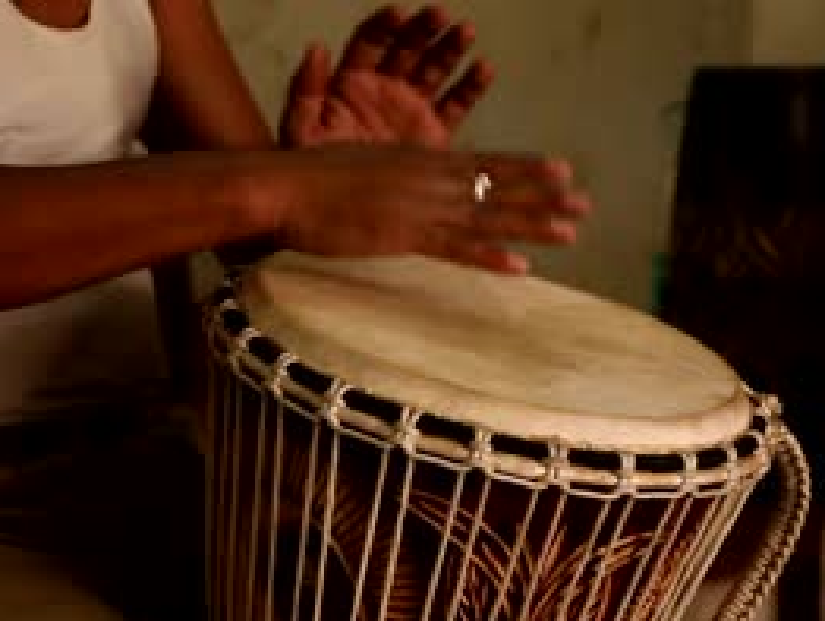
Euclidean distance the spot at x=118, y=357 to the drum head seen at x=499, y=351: 1.3 ft.
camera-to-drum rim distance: 5.5 ft.
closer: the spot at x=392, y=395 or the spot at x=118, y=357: The spot at x=392, y=395.
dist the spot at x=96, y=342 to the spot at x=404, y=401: 1.4 ft.
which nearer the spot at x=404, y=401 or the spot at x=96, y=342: The spot at x=404, y=401.
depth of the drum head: 5.8 ft.
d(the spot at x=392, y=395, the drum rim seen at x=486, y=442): 0.2 ft.
